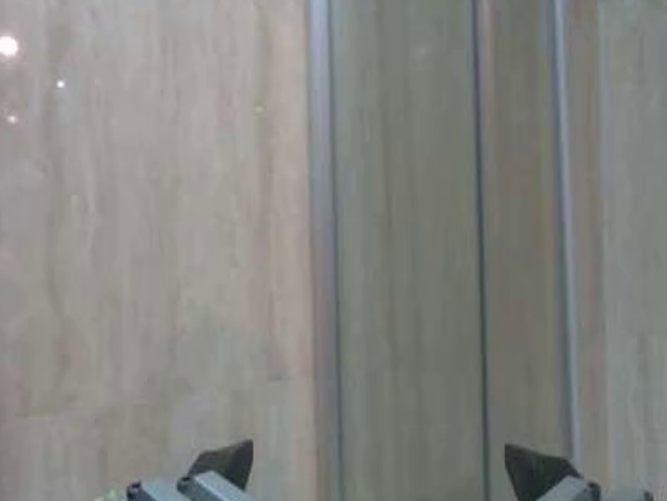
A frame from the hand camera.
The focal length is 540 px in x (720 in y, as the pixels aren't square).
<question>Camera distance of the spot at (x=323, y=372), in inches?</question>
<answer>Estimated at 37.2 in.</answer>
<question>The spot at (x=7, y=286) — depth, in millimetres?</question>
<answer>The depth is 763 mm.</answer>
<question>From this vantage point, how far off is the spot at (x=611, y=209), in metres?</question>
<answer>1.367 m.</answer>
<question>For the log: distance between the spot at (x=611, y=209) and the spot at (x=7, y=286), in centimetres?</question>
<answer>Roughly 132.0 cm in a straight line.</answer>
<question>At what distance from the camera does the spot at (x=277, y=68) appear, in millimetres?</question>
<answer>Roughly 961 mm from the viewpoint.</answer>
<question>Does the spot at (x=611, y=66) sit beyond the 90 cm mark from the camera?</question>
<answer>Yes</answer>
